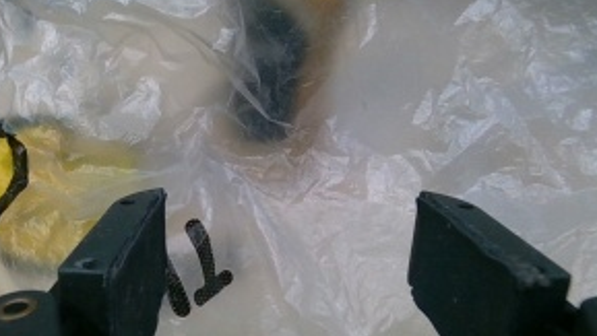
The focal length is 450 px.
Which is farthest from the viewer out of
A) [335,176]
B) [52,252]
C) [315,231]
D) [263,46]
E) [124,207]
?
[335,176]

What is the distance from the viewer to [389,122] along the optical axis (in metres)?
0.258

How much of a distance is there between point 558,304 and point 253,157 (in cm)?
17.2

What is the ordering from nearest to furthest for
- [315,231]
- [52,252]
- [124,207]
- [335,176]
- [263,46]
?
[124,207], [52,252], [263,46], [315,231], [335,176]

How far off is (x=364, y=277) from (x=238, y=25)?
0.126 m

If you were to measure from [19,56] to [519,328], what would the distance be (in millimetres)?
187

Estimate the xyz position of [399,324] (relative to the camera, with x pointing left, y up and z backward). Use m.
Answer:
(-0.043, -0.068, -0.199)

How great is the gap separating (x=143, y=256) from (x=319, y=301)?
0.132m

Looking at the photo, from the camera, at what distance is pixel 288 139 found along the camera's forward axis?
0.225m

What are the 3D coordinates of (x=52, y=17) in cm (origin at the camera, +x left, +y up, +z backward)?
(9.9, 6.1, -17.3)

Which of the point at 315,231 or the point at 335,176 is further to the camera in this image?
the point at 335,176

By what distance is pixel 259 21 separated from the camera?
7.06 inches

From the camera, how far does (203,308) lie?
0.187m

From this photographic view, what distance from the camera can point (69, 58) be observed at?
0.175 meters

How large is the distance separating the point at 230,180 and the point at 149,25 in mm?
93

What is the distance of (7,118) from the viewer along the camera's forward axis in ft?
0.530

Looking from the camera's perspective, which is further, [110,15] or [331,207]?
[331,207]

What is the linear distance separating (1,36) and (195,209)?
0.114 metres

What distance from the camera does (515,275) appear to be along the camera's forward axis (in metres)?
0.074

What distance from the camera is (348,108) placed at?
0.257 m

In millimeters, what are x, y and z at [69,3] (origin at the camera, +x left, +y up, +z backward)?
(93, 67, -174)

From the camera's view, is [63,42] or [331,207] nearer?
[63,42]

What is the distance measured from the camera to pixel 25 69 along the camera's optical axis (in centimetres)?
16.8
